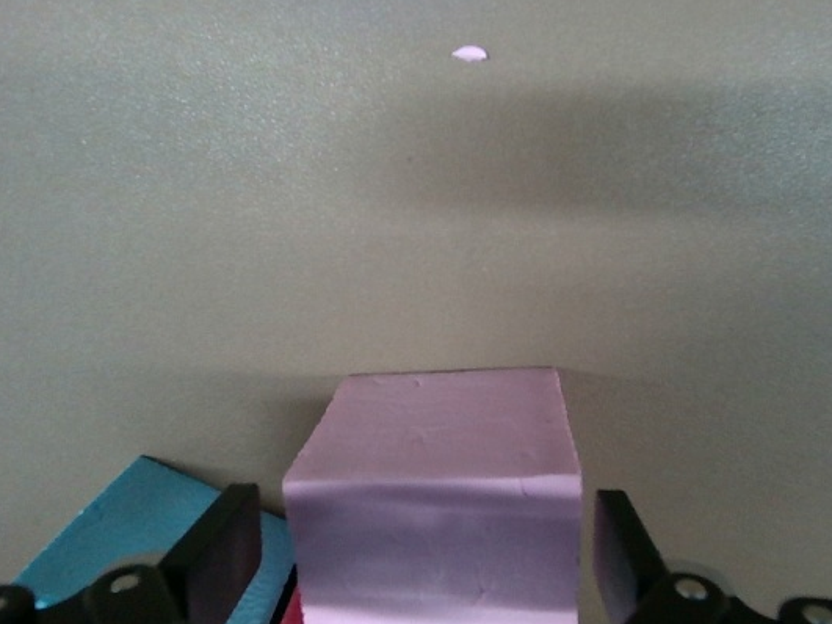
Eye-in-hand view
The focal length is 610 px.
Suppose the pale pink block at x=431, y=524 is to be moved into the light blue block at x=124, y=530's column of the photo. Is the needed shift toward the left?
yes
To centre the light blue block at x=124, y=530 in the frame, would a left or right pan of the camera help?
left
